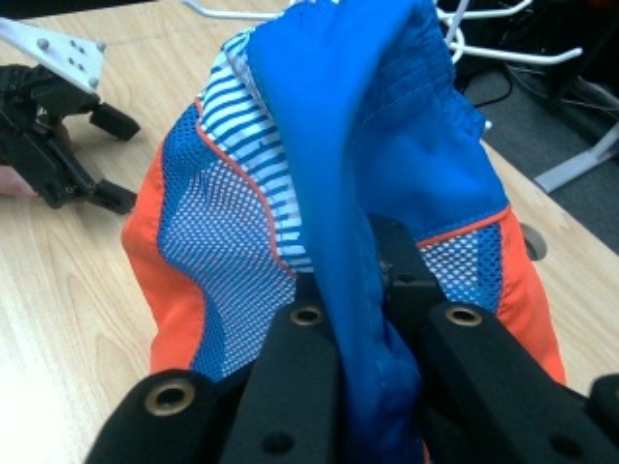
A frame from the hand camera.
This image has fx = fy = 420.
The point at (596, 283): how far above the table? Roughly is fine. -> It's 0 inches up.
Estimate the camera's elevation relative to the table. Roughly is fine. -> The camera is at 12 inches.
